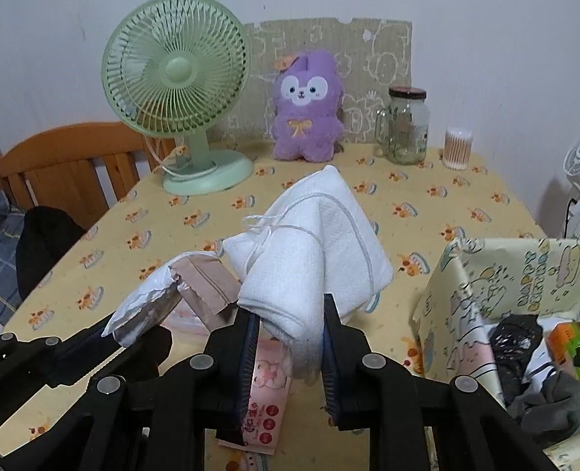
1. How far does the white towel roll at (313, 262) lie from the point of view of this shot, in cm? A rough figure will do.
11
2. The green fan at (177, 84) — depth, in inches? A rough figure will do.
14
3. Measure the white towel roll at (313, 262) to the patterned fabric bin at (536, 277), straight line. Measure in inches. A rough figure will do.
8
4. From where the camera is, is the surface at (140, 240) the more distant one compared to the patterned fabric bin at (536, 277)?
yes
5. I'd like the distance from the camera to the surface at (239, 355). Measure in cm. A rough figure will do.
8
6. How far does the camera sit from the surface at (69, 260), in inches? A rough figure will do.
14
